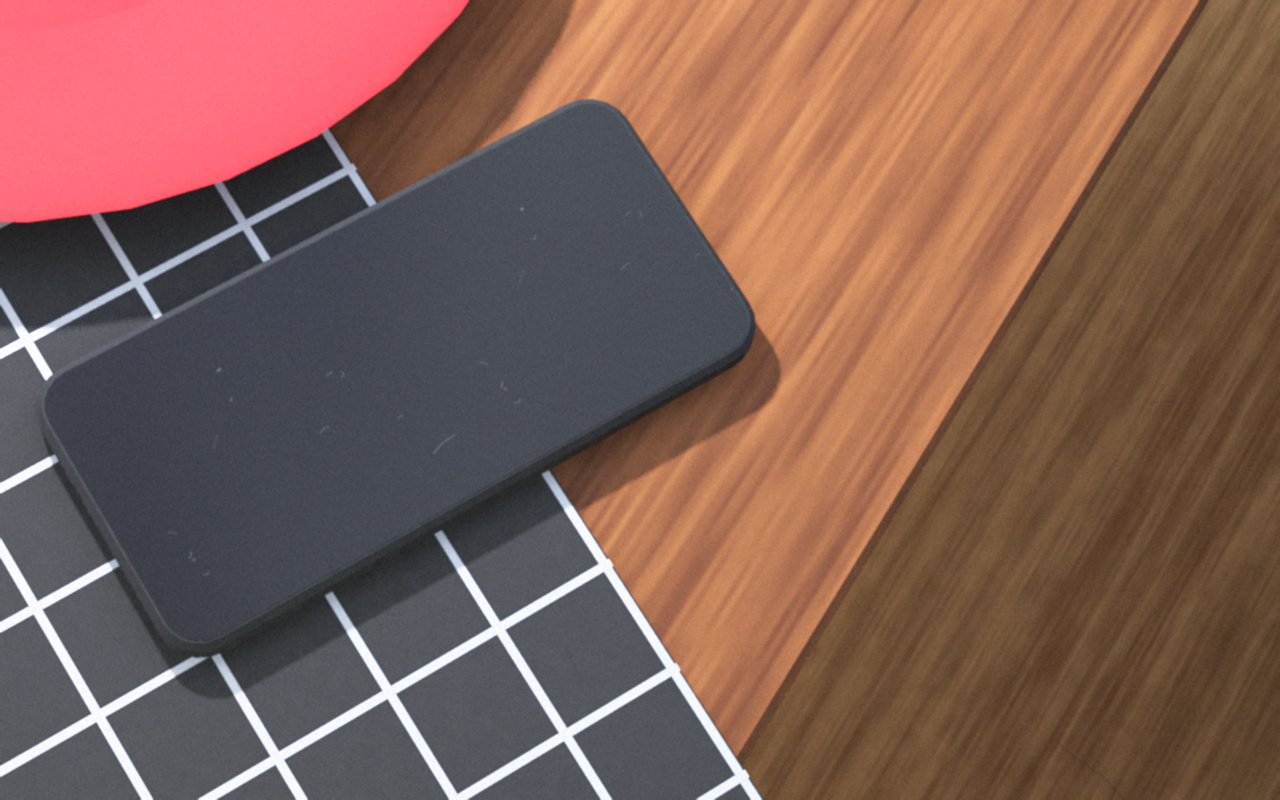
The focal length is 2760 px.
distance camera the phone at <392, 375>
60.5 cm
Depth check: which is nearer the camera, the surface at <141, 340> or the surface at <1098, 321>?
The surface at <141, 340>
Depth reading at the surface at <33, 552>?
59.3 cm
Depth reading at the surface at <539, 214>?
62.2 cm
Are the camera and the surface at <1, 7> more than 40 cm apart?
Yes
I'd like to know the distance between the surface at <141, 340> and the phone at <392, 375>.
5.5 cm
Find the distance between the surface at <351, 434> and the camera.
60.0 cm
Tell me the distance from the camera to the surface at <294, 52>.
62.4 cm
